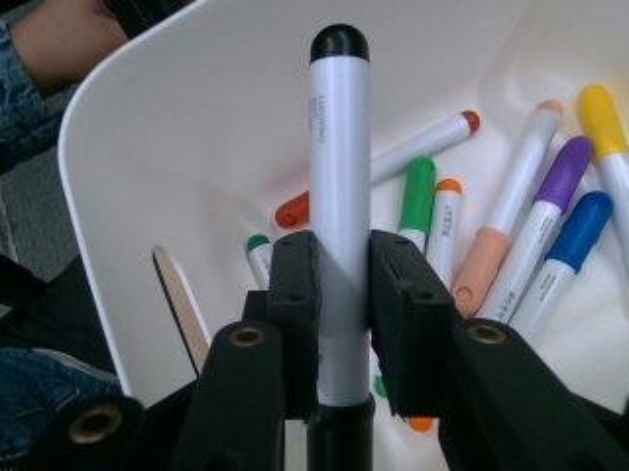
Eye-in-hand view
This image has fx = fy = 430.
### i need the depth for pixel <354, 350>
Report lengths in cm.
about 9.4 cm

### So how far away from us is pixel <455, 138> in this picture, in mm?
about 253 mm

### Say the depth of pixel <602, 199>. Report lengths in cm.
about 22.3 cm

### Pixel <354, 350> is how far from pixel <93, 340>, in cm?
about 35.0 cm

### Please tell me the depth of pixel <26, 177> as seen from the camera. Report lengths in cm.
about 108.1 cm

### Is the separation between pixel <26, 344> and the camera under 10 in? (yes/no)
no

